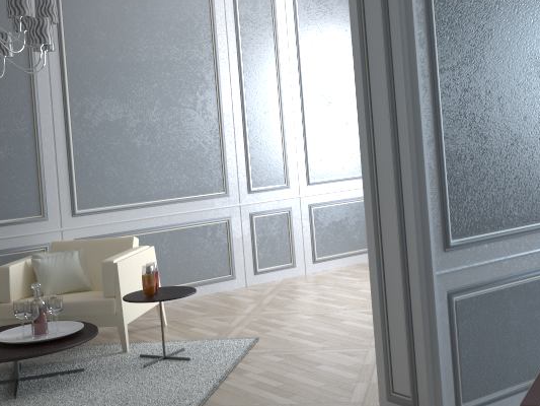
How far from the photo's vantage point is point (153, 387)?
186 inches

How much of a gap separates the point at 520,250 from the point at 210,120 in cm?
375

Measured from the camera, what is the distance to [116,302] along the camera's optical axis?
5.50 meters

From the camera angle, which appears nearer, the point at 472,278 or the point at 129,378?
the point at 472,278

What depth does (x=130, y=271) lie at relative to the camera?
18.6 ft

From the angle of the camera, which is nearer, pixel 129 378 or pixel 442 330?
pixel 442 330

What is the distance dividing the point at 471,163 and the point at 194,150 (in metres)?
3.71

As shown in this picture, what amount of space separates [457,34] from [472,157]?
0.51 m

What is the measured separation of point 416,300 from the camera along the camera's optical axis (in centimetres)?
355

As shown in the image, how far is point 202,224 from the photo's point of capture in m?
7.11

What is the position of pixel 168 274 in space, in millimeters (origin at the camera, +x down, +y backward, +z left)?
(536, -6977, 765)

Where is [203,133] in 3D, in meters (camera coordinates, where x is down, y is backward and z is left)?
(-0.55, -7.09, 0.52)

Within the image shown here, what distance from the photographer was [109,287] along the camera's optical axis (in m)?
5.50

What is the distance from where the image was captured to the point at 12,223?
6315mm

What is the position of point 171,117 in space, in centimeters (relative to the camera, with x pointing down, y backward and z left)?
(-66, -694, 75)

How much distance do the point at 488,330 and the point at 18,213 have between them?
12.3ft

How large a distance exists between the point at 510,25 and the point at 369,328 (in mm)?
2411

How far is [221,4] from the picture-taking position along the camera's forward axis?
7135 mm

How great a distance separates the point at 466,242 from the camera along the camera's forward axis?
3.61 metres

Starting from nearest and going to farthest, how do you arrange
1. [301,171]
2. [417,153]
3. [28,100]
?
[417,153]
[28,100]
[301,171]

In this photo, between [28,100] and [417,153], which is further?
[28,100]

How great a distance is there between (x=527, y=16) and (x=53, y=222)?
3.87m

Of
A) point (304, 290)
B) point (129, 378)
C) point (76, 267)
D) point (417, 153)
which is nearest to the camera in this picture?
point (417, 153)
